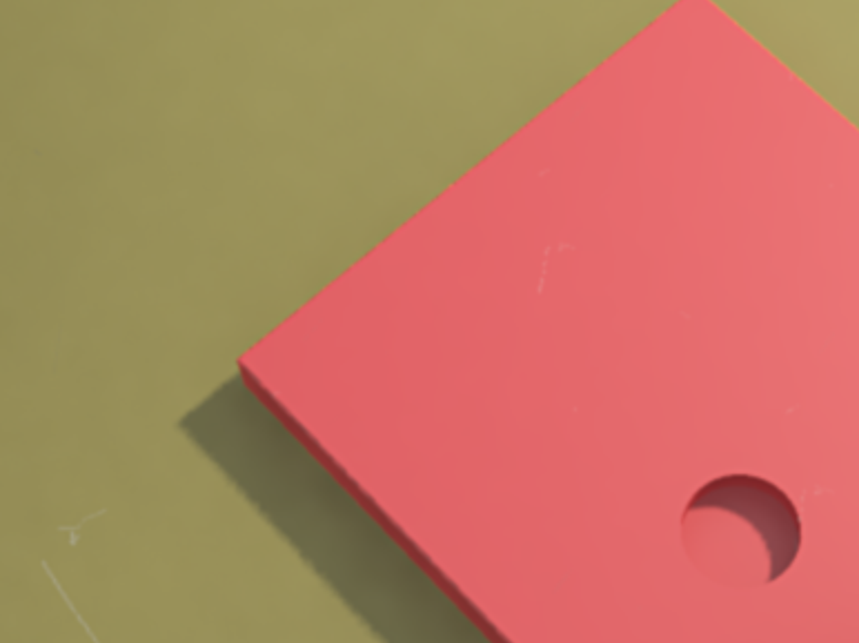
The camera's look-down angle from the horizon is 65°.
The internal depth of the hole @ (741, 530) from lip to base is 6 mm.
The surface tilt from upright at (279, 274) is 90°.
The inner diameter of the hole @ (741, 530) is 20 mm.
